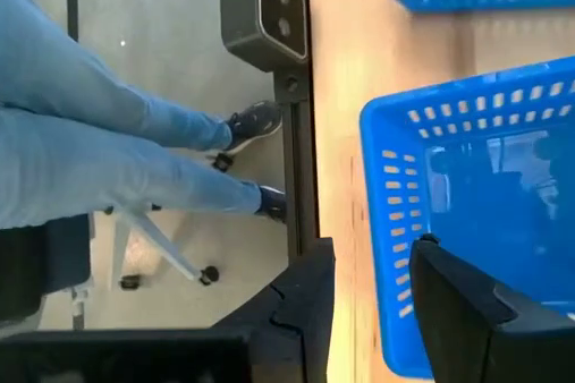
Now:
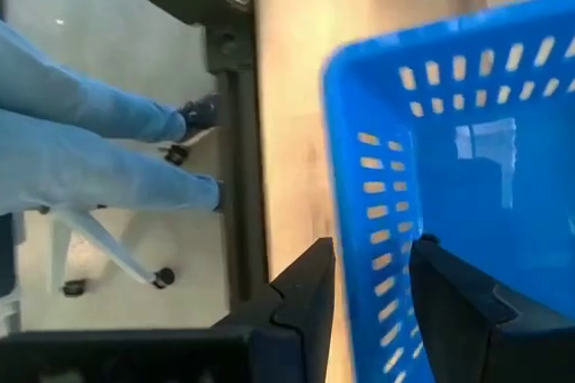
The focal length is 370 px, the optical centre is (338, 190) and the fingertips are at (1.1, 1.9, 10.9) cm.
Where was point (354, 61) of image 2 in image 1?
[382, 108]
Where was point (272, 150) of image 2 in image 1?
[323, 161]
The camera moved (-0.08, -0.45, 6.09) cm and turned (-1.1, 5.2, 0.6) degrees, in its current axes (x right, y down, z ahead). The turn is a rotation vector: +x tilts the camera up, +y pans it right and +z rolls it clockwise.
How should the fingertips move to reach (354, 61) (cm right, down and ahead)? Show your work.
In image 1: (382, 108)
Lens distortion: small
With the camera's turn undone = (382, 108) rotated by (1.1, -5.2, -0.6) degrees = (347, 101)
Shift in y = 101 − 61 = 40 px
Pixels from centre = 101 − 190 = -89 px
Depth = (focal length × move down − pixels from centre × move ahead) ÷ shift = (370 × (-0.45) − (-89) × 6.09) ÷ 40 = (-166.5 − (-542.01)) ÷ 40 = 375.51 ÷ 40 = 9.4 cm
Right of the camera = (x − centre x) × depth ÷ focal length = (354 − 338) × 9.4 ÷ 370 = 0.4 cm
Down from the camera = (y − centre y) × depth ÷ focal length = (61 − 190) × 9.4 ÷ 370 = -3.3 cm
From the fingertips = (right, down, depth) − fingertips = (0.4, -3.3, 9.4) − (1.1, 1.9, 10.9) = (-0.7, -5.2, -1.5) cm
If I closed now, would that point be between the fingertips? no
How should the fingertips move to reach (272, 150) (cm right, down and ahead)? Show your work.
In image 1: (323, 161)
Lens distortion: small
With the camera's turn undone = (323, 161) rotated by (1.1, -5.2, -0.6) degrees = (289, 154)
Shift in x = 289 − 272 = 17 px
Pixels from centre = 289 − 338 = -49 px
Depth = (focal length × move right − pixels from centre × move ahead) ÷ shift = (370 × (-0.08) − (-49) × 6.09) ÷ 17 = (-29.6 − (-298.41)) ÷ 17 = 268.81 ÷ 17 = 15.8 cm
Right of the camera = (x − centre x) × depth ÷ focal length = (272 − 338) × 15.8 ÷ 370 = -2.8 cm
Down from the camera = (y − centre y) × depth ÷ focal length = (150 − 190) × 15.8 ÷ 370 = -1.7 cm
From the fingertips = (right, down, depth) − fingertips = (-2.8, -1.7, 15.8) − (1.1, 1.9, 10.9) = (-3.9, -3.6, 4.9) cm
If I closed now, would that point be between the fingertips? no
